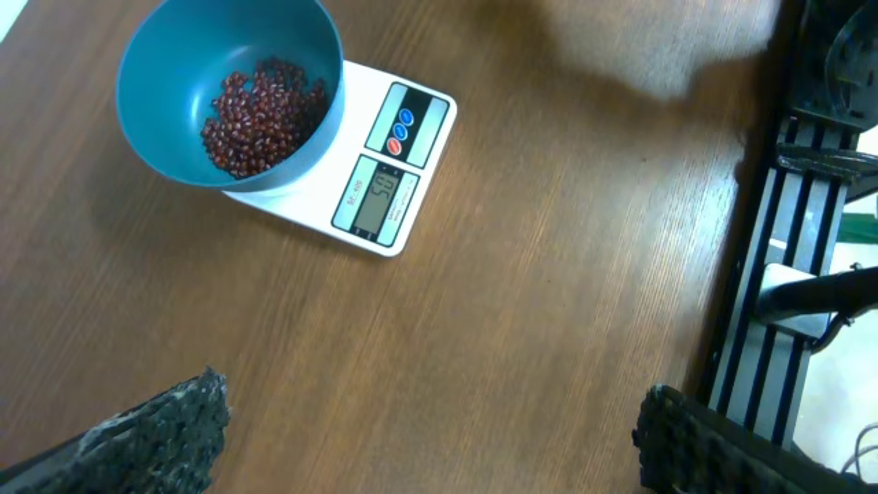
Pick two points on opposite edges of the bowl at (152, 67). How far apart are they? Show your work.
Actual size ~ 16.9 cm
Edges: (115, 95), (345, 95)
Size in the image = 345 - 115 = 230 px
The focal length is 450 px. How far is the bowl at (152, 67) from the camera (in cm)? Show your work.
Depth = focal length * actual size / size in the image = 450 * 16.9 / 230 = 33.1 cm
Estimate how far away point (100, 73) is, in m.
0.45
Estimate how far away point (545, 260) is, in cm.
37.4
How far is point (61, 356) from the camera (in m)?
0.39
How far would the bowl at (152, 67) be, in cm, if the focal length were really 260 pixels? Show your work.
Depth = focal length * actual size / size in the image = 260 * 16.9 / 230 = 19.1 cm
